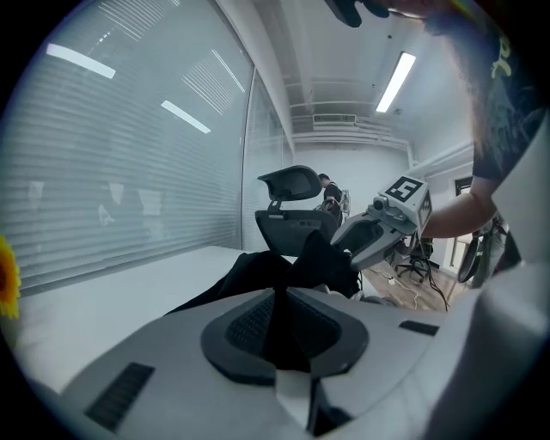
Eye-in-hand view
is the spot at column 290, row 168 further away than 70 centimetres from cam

no

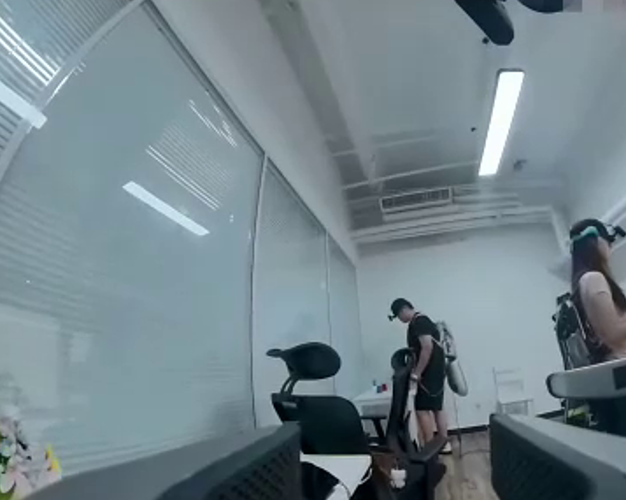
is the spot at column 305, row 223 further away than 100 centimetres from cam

yes

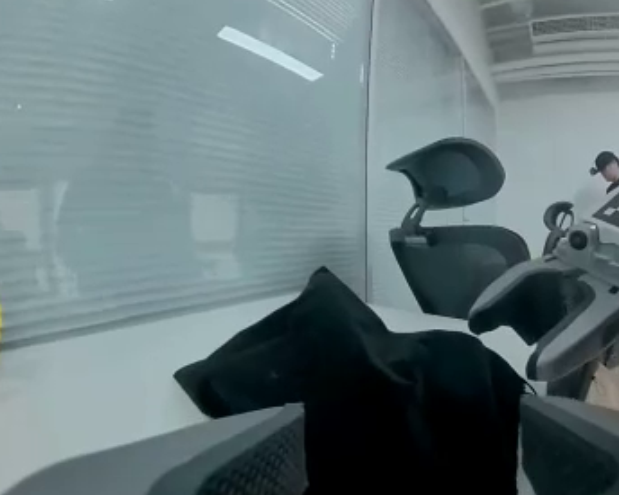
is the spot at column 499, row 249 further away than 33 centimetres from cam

yes

